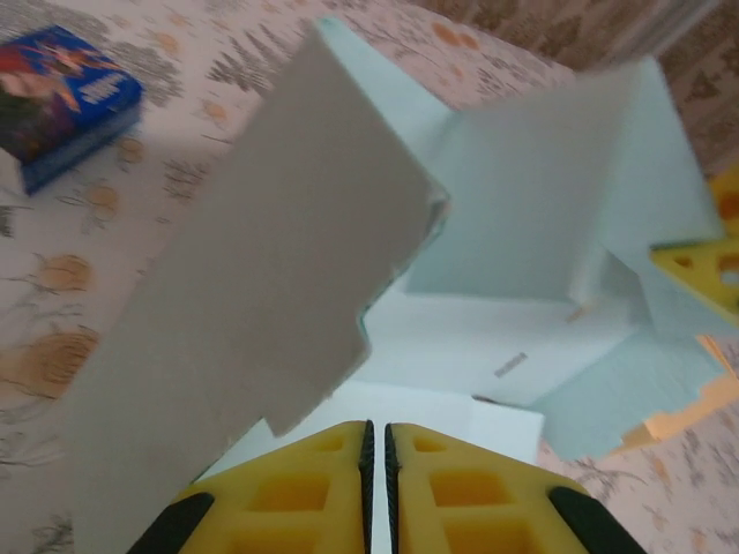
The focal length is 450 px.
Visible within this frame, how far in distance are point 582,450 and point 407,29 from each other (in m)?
0.425

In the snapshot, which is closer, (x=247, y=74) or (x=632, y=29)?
(x=247, y=74)

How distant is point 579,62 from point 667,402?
67.3 centimetres

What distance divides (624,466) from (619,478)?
11 mm

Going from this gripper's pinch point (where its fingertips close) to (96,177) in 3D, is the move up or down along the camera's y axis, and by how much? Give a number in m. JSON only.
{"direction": "up", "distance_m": 0.083}

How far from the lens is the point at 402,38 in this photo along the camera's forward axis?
17.72 inches

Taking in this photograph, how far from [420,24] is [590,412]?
43.3 centimetres

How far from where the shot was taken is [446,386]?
0.233 m

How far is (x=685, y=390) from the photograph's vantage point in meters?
0.219

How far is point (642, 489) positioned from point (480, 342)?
0.190 m

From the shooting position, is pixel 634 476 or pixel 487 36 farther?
pixel 487 36

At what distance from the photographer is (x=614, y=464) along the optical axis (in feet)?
0.971

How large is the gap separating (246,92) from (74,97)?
119 millimetres

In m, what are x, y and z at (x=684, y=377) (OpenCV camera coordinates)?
(0.153, 0.049, 0.219)

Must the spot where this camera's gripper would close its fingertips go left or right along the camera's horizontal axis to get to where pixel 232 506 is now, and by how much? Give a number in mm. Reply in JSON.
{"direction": "left", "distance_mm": 21}

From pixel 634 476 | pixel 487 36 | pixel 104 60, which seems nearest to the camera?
pixel 104 60

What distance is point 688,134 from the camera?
0.670m

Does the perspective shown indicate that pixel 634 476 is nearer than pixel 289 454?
No

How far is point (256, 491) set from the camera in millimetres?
64

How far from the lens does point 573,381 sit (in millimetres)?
255

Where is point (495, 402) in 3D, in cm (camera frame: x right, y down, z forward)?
(7.1, 7.2, 25.9)

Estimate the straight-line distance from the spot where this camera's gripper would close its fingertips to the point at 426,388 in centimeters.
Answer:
14.1

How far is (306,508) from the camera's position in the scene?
7.1 cm

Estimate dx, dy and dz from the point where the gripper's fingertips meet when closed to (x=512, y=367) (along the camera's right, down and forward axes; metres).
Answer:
(0.071, 0.013, 0.142)

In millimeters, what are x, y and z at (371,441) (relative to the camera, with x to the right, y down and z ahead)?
(0, 29, 80)

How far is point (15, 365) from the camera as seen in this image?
0.163m

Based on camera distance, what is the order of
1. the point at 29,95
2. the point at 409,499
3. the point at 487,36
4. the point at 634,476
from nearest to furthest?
the point at 409,499, the point at 29,95, the point at 634,476, the point at 487,36
